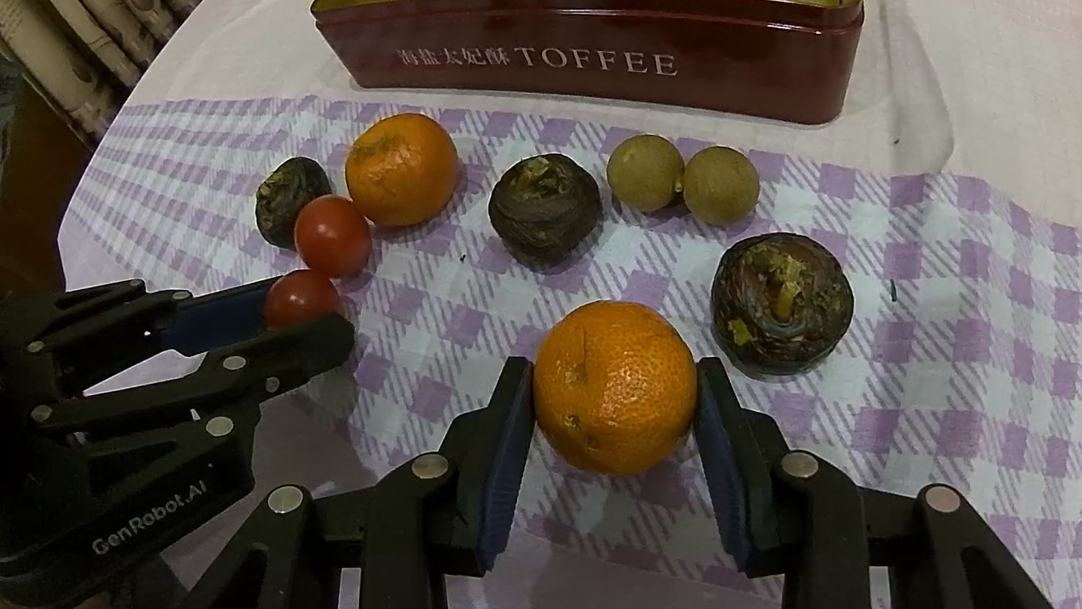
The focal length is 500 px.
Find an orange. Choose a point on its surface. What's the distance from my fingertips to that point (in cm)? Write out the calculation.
Where the fingertips would meet: at (615, 381), depth ≈ 12.9 cm
Orange: at (612, 371), depth ≈ 10.2 cm
Forward = object depth - fingertip depth = 10.2 - 12.9 = -2.7 cm
Right of the fingertips ≈ -0.1 cm
Down from the fingertips ≈ -1.0 cm
Straight-line distance = √(forward² + right² + down²) = √((-2.7)² + (-0.1)² + (-1.0)²) = 2.9 cm
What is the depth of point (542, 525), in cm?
12.2
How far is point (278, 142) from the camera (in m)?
0.21
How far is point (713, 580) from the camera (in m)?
0.11
